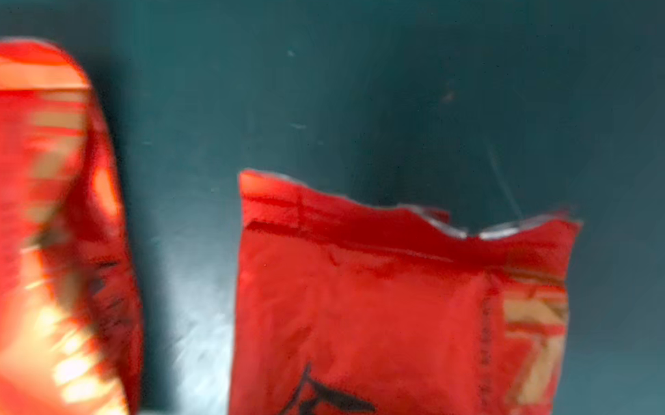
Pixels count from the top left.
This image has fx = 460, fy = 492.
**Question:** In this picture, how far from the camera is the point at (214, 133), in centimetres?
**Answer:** It's 12.3 centimetres away.

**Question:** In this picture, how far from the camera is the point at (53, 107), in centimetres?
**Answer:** It's 11.0 centimetres away.

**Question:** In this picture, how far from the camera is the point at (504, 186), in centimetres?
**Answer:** It's 11.9 centimetres away.

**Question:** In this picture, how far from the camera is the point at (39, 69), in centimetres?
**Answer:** It's 10.7 centimetres away.

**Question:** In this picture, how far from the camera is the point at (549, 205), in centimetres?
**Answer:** It's 11.9 centimetres away.

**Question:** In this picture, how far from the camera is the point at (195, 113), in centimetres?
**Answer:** It's 12.2 centimetres away.

